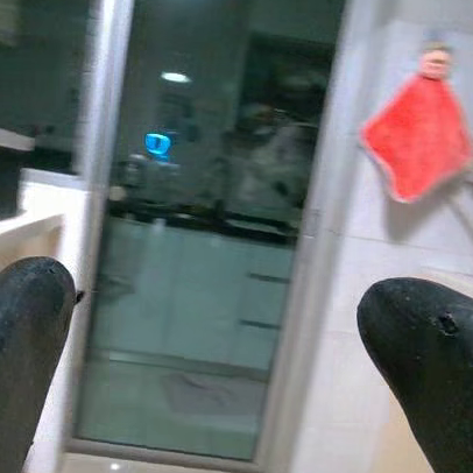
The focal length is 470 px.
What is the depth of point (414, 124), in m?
0.947
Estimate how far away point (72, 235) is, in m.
1.138
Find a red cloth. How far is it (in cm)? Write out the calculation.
Location: (418, 139)
Edges: (393, 99), (445, 179)
Apparent size = √((445 - 393)² + (179 - 99)²) = 95 px
Physical size ≈ 19.4 cm
Depth = focal length × physical size / apparent size = 470 × 19.4 / 95 = 96.0 cm
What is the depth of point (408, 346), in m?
0.083
